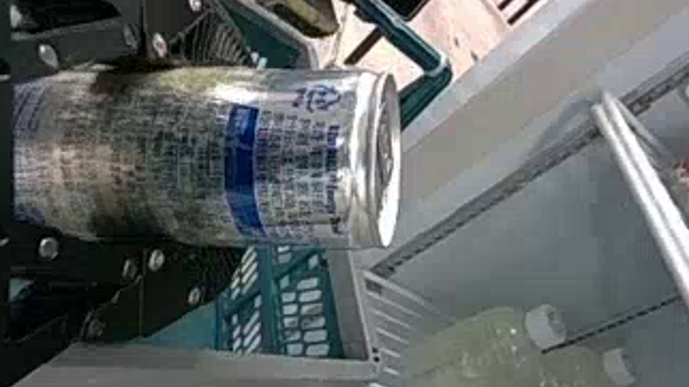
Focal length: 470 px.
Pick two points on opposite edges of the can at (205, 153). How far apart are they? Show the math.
Real size ≈ 5.0 cm
Endpoints: (204, 244), (207, 69)
Apparent size = √((207 − 204)² + (244 − 69)²) = 175 px
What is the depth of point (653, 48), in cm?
30.9
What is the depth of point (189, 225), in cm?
12.8
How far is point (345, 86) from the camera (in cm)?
12.8
